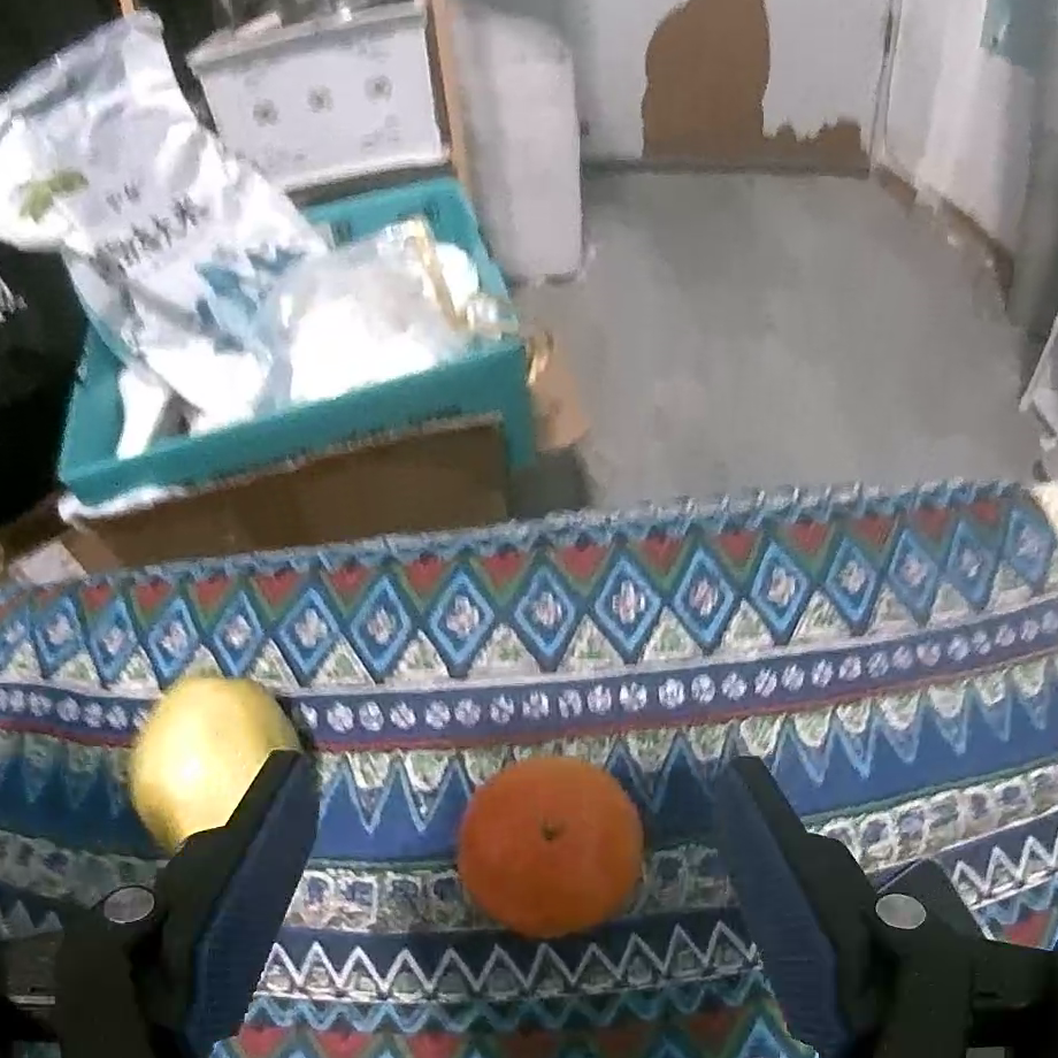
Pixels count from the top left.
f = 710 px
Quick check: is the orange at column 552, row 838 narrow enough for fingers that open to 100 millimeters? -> Yes.
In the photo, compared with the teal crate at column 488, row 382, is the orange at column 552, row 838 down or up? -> down
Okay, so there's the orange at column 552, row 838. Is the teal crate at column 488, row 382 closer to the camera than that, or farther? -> farther
